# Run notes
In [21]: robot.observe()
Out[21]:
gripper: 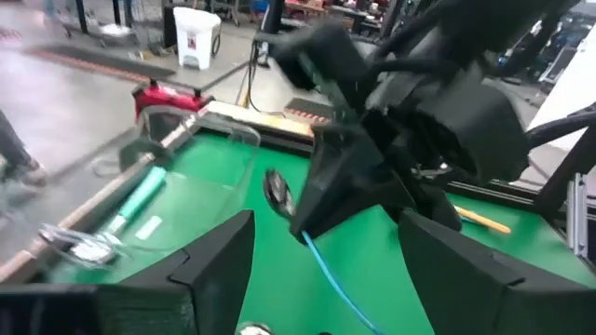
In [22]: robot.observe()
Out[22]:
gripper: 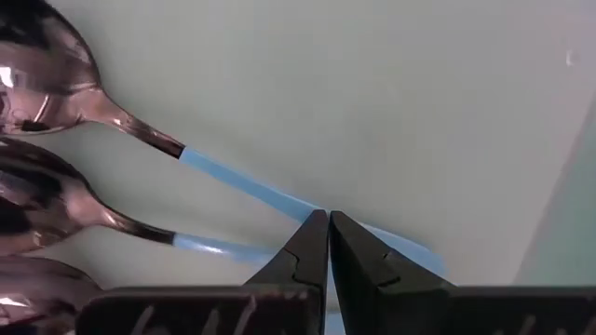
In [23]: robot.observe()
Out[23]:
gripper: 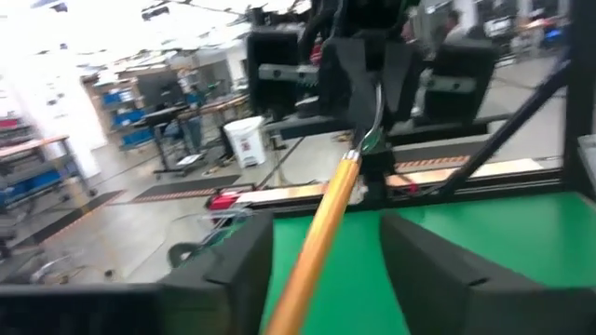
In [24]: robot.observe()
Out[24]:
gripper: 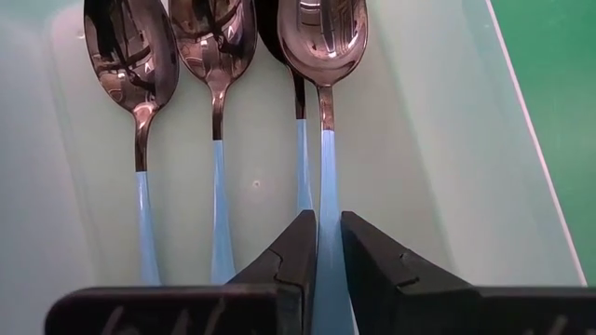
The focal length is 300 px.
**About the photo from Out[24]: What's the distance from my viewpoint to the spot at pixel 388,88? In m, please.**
Measured from the camera, the spot at pixel 388,88 is 0.16 m away.

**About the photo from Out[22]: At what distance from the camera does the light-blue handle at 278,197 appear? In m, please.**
From where the picture was taken, the light-blue handle at 278,197 is about 0.11 m away.

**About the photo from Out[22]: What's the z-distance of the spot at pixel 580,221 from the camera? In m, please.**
Measured from the camera, the spot at pixel 580,221 is 0.13 m away.

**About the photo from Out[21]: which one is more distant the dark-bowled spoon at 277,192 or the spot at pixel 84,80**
Checking the dark-bowled spoon at 277,192 against the spot at pixel 84,80, the farther from the camera turns out to be the spot at pixel 84,80.

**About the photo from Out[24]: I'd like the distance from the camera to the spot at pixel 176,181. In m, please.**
The camera is separated from the spot at pixel 176,181 by 0.15 m.

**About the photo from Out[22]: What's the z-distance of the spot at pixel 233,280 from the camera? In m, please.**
The depth of the spot at pixel 233,280 is 0.12 m.

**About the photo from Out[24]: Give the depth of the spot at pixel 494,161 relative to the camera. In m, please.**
The spot at pixel 494,161 lies at roughly 0.16 m from the camera.

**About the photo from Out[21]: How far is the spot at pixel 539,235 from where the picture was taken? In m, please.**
The spot at pixel 539,235 appears at a camera distance of 0.54 m.

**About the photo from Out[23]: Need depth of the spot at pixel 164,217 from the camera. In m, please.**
The distance from the camera to the spot at pixel 164,217 is 3.15 m.

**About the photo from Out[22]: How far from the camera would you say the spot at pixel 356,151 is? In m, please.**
The distance from the camera to the spot at pixel 356,151 is 0.11 m.

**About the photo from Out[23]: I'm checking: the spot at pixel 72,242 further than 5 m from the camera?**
no

